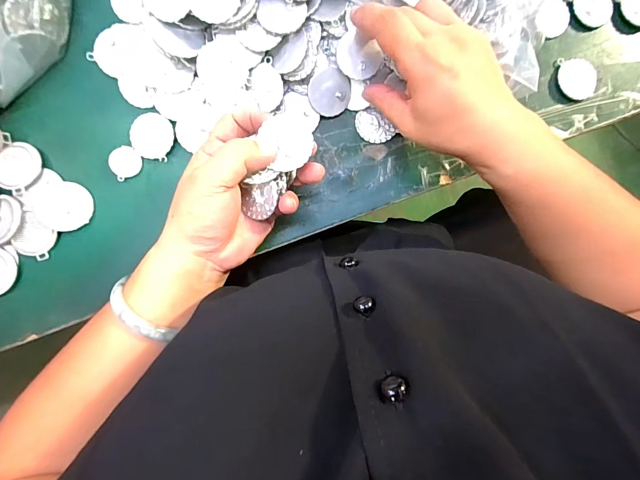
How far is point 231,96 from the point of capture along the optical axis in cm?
27.4

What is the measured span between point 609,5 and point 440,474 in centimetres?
41.3

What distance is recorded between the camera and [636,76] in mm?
308

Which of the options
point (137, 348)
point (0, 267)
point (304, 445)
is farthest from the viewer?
point (0, 267)

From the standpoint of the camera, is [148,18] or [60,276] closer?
[148,18]

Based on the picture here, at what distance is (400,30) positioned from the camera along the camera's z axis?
0.691 ft

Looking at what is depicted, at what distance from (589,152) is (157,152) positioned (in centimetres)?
132.0

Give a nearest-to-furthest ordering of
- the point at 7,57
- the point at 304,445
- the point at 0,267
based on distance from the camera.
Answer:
the point at 304,445 < the point at 7,57 < the point at 0,267

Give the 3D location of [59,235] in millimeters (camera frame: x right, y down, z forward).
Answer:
(-218, -4, 289)

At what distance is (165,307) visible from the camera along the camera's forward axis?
227 mm

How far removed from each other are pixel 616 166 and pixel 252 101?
4.237 feet

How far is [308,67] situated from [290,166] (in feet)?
0.332

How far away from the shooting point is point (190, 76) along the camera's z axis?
28.0 centimetres

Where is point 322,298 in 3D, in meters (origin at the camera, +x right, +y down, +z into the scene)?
(0.002, 0.032, 0.183)

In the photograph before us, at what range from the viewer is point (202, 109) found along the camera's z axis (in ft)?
0.929

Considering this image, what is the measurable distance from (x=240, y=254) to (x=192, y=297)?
0.044 m

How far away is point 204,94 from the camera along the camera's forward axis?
0.921 ft

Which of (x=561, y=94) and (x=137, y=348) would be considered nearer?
(x=137, y=348)

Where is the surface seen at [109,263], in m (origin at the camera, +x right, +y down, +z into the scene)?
(-0.179, 0.020, 0.294)

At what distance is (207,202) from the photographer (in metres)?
0.207

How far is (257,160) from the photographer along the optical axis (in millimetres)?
214
